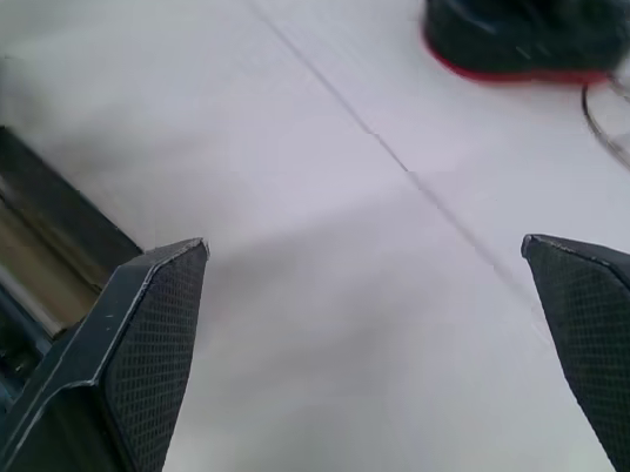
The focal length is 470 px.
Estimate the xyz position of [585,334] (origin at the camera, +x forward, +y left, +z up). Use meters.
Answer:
(0.082, -0.047, -0.017)

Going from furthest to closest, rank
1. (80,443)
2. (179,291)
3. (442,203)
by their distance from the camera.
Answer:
1. (442,203)
2. (179,291)
3. (80,443)

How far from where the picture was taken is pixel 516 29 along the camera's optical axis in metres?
0.388

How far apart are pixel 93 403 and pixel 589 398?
0.079 m

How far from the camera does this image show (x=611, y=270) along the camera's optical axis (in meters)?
0.075

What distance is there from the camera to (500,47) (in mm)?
393

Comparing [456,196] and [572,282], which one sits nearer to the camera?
[572,282]

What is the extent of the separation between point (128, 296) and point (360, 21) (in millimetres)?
446

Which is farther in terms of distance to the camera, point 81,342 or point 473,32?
point 473,32

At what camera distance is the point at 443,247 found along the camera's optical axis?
306 mm

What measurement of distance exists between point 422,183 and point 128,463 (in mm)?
304

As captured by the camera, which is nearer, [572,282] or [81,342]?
[81,342]

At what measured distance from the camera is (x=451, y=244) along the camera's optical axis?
310 millimetres

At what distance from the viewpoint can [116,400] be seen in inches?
2.36

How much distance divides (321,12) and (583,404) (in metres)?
0.438

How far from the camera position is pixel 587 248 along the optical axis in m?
0.085

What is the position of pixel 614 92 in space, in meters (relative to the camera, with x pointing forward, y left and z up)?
(0.482, -0.309, 0.149)

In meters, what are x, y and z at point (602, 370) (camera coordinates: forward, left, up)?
(0.077, -0.047, -0.022)

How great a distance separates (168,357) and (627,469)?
0.241ft

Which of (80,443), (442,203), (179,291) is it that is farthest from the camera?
(442,203)

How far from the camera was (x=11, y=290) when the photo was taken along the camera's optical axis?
0.691ft

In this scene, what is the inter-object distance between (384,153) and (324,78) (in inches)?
3.52

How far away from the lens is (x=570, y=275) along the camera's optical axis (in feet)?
0.282
